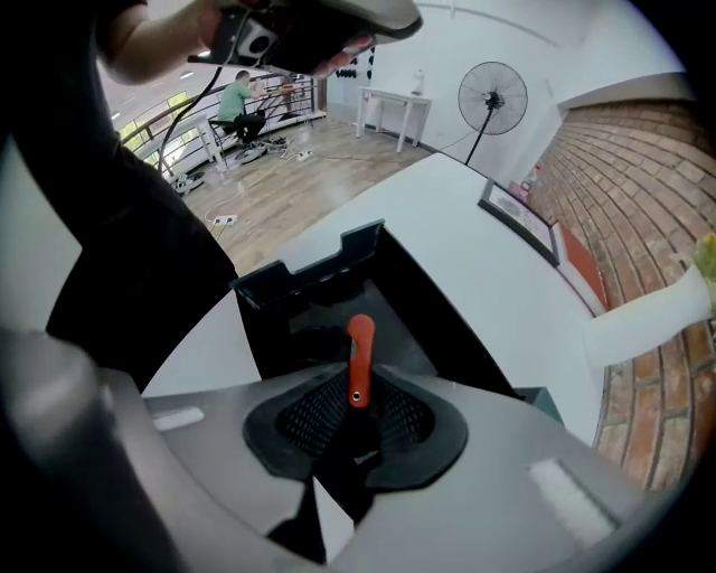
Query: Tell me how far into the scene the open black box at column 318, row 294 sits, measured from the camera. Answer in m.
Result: 0.16
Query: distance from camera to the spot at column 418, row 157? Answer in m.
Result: 1.91
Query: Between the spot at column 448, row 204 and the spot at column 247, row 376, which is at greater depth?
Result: spot at column 448, row 204
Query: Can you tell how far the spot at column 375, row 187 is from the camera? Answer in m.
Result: 0.25
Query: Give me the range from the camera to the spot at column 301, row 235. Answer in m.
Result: 0.19
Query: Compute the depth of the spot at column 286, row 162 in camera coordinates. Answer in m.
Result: 1.47
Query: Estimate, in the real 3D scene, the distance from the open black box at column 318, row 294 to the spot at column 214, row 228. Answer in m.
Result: 1.40
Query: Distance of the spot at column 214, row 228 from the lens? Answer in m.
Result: 0.99
